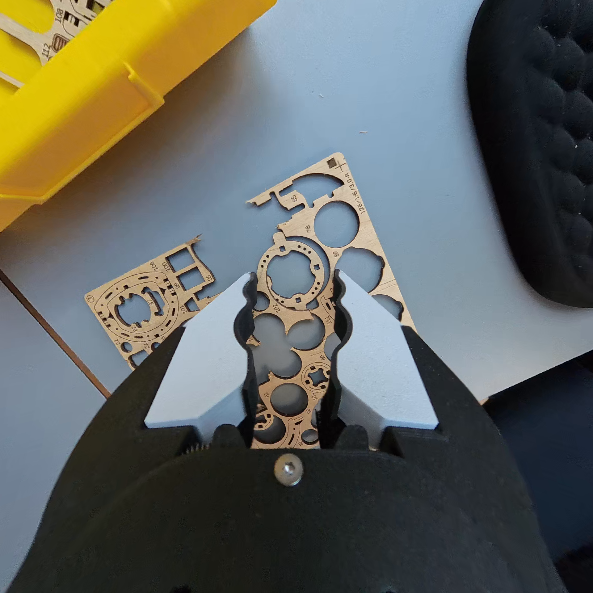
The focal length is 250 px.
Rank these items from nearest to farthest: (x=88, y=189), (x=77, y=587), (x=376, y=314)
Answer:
(x=77, y=587) < (x=376, y=314) < (x=88, y=189)

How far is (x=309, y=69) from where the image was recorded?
5.02 inches

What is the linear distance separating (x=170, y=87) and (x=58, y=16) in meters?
0.073

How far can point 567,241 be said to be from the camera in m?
0.129

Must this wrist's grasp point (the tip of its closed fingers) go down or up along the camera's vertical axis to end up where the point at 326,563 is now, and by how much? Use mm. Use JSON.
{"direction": "down", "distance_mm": 56}

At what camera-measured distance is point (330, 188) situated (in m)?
0.142

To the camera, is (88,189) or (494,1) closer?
(494,1)

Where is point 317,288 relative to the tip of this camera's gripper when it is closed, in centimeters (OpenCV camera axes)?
(1.4, 0.9, 0.1)

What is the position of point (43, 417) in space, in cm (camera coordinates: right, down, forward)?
(-19.6, 9.4, 19.3)

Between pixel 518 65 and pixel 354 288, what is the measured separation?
12.4 centimetres

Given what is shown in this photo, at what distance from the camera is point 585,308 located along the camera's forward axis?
156 mm

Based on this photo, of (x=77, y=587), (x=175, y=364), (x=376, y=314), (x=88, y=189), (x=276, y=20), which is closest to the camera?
(x=77, y=587)

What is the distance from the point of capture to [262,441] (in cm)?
18.2

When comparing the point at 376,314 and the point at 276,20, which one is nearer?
the point at 376,314

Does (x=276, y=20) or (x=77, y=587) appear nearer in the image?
(x=77, y=587)

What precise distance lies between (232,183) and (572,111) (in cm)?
16.8

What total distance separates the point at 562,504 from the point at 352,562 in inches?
23.92

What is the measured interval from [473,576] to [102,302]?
0.647ft

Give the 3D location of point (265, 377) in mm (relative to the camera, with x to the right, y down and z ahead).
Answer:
(-21, 56, 170)

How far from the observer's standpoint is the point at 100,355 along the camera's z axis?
168mm

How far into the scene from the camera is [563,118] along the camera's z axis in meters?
0.116

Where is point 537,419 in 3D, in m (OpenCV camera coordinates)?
(0.311, 0.159, 0.321)

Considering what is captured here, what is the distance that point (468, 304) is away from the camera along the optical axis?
156mm

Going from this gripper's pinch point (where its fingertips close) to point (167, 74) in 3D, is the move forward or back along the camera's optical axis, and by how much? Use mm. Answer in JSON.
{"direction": "back", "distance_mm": 53}

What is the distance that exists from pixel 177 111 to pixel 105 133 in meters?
0.044

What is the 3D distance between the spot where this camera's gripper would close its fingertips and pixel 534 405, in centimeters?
37.1

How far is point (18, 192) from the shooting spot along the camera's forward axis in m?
0.108
